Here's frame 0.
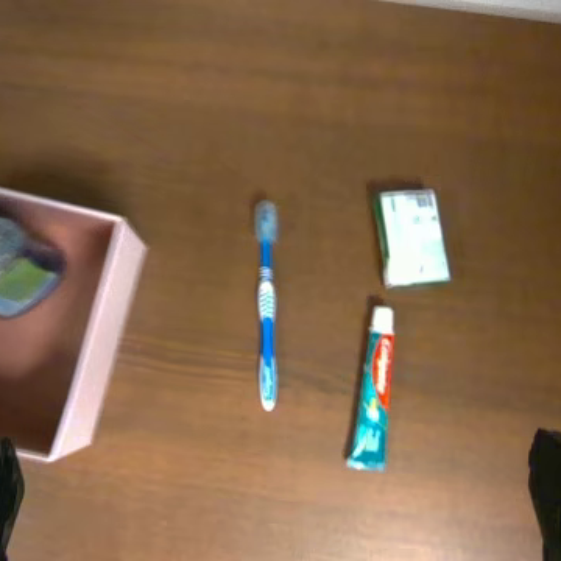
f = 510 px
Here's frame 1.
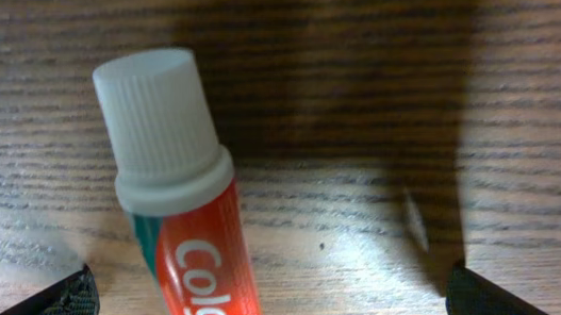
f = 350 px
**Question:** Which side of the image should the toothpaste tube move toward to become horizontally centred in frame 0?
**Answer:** Left.

